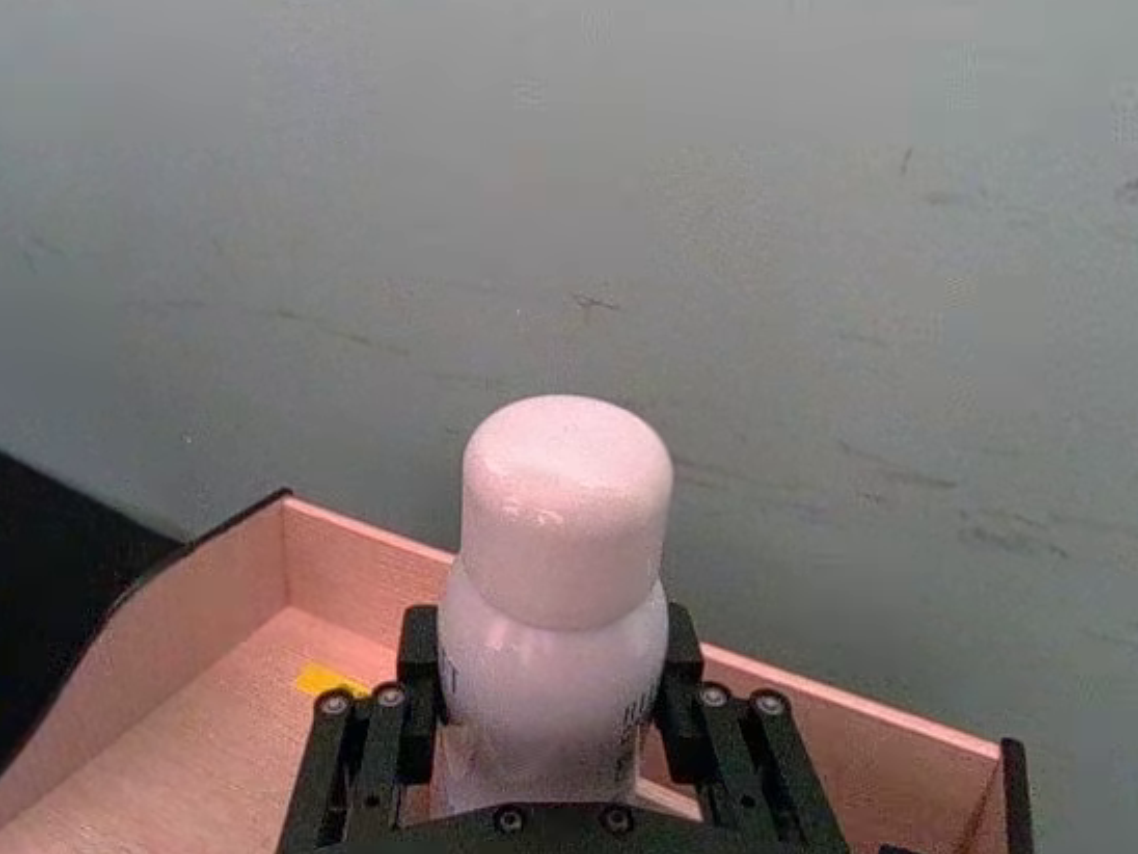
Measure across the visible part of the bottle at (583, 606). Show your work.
Real size ≈ 3.8 cm
Endpoints: (441, 602), (665, 609)
Apparent size = √((665 - 441)² + (609 - 602)²) = 224 px
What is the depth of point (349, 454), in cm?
43.9
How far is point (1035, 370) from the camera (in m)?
0.257
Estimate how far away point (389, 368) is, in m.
0.404
